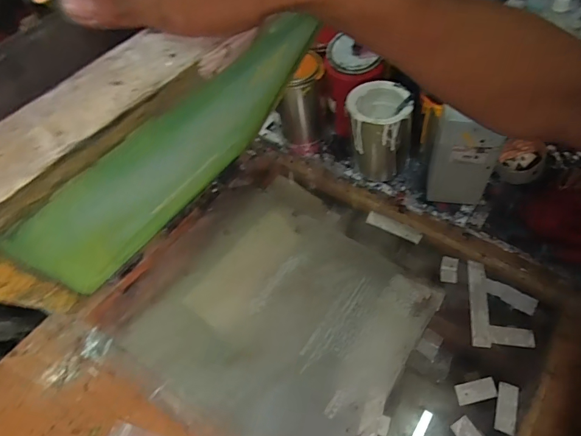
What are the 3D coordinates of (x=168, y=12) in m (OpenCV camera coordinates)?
(-0.066, -0.115, 0.241)

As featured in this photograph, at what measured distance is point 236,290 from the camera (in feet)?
2.17

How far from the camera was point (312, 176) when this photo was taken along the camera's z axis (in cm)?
77.2

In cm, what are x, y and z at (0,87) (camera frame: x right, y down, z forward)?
(-15.4, -7.1, 24.7)

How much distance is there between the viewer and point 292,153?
803mm

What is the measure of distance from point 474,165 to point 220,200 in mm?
447

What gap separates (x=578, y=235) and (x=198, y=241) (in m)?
0.64

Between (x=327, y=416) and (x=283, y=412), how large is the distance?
6.0 centimetres

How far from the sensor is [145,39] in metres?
0.25

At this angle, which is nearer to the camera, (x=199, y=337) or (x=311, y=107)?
(x=199, y=337)

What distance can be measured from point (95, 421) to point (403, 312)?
17.68 inches

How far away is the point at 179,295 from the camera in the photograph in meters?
0.66

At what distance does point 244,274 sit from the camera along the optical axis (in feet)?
2.22

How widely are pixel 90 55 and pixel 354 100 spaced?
0.50 m

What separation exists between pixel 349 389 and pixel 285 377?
3.62 inches

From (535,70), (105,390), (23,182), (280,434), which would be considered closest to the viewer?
(23,182)

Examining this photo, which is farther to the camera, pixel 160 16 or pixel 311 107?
pixel 311 107

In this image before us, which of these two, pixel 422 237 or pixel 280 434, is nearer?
pixel 280 434

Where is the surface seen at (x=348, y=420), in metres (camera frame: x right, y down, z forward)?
(0.079, 0.270, 0.521)

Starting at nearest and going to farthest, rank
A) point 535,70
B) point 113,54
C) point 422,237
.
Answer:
point 113,54
point 535,70
point 422,237

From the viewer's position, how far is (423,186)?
0.72 meters

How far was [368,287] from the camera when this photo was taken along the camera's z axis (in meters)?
0.62

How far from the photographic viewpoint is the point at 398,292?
0.61 meters
